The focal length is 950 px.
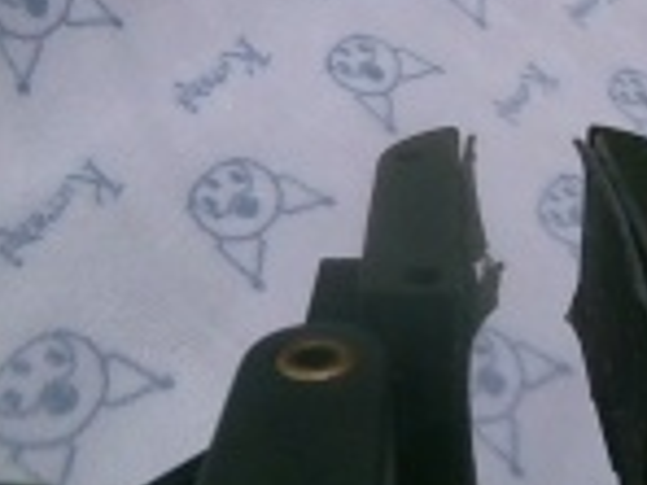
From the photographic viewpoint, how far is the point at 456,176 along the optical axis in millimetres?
101

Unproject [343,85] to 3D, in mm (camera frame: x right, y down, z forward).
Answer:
(5, -38, 228)

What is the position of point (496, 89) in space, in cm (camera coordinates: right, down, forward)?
(4.6, -4.0, 24.3)

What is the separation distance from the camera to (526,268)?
0.214 meters

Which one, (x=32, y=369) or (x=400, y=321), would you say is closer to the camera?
(x=400, y=321)

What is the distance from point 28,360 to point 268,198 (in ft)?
0.193

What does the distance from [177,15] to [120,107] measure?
0.106ft

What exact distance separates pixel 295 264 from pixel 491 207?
2.08 inches

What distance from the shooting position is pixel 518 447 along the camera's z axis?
189 millimetres

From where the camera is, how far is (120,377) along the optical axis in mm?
175

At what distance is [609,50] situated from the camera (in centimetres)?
26.7

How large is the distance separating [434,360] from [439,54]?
176 millimetres

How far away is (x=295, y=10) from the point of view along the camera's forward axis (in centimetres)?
23.7

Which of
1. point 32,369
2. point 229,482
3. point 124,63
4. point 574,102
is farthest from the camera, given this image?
point 574,102

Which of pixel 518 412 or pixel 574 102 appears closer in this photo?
pixel 518 412

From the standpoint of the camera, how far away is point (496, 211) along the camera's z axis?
0.221 metres

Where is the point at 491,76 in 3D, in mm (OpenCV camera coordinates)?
(45, -44, 246)

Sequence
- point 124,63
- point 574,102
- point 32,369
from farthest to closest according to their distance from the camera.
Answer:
point 574,102 → point 124,63 → point 32,369

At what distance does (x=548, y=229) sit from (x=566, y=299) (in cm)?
2.0

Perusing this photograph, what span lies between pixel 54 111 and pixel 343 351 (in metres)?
0.137

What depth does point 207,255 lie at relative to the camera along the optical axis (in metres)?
0.193

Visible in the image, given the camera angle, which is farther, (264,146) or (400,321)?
(264,146)

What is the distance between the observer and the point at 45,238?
18.3 centimetres
